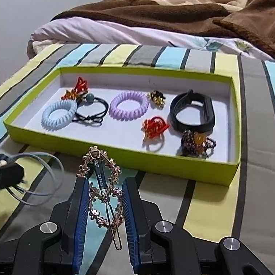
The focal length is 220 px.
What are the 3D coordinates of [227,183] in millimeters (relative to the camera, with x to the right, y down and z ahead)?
(88, 44, 201)

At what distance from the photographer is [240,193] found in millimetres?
196

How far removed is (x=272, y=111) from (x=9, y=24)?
146.5cm

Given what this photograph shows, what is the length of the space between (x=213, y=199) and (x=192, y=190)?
2.3cm

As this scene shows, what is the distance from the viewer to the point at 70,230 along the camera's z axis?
3.07 inches

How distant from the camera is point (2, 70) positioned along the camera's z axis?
3.942 ft

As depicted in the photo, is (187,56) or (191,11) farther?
(191,11)

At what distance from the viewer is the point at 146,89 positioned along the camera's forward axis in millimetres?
330

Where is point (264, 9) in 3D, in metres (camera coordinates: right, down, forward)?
(0.451, -0.418, 0.573)

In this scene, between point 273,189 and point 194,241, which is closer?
point 194,241

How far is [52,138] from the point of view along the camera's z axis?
232 mm

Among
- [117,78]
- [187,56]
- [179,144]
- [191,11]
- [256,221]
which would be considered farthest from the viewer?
[191,11]

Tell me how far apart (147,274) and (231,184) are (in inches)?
6.35

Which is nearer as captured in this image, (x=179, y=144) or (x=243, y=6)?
(x=179, y=144)

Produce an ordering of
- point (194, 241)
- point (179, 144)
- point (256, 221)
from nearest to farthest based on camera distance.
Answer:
point (194, 241) < point (256, 221) < point (179, 144)

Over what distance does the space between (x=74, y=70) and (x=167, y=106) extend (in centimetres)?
17.0

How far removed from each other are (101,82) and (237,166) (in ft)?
0.814

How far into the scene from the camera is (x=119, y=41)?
24.49 inches

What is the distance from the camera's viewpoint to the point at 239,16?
57.8cm

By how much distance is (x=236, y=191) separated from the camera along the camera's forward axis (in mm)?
198

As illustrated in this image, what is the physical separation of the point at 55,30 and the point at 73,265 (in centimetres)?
81.2

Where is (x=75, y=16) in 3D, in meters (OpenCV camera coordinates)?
(-0.217, -0.450, 0.718)

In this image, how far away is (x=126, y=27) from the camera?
2.056ft
